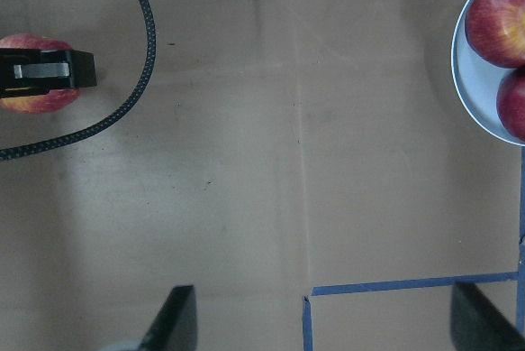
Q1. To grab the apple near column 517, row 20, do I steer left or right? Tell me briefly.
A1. With the gripper as reference, the apple near column 517, row 20 sits to the right.

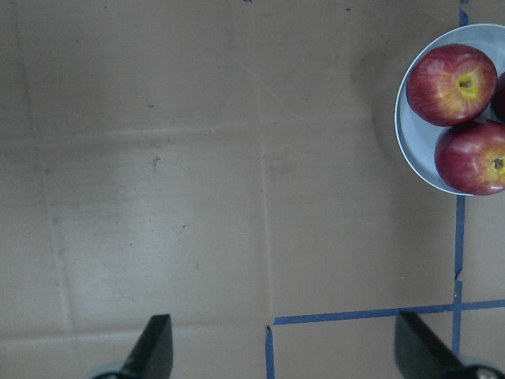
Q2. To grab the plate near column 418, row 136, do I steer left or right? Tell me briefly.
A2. With the gripper as reference, the plate near column 418, row 136 sits to the right.

